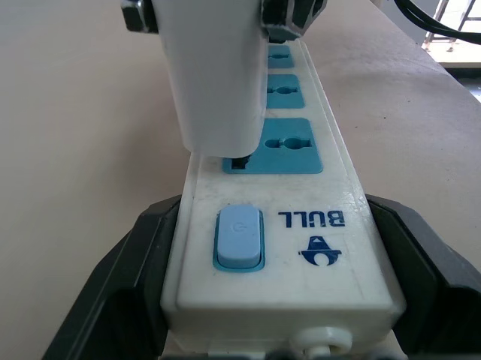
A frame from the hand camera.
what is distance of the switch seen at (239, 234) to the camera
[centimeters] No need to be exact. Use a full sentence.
Looking through the camera, the switch seen at (239, 234) is about 8 centimeters away.

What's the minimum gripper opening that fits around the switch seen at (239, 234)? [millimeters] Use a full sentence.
The switch seen at (239, 234) is roughly 11 millimeters across.

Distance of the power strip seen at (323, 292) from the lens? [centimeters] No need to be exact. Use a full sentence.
From the lens, the power strip seen at (323, 292) is about 7 centimeters away.

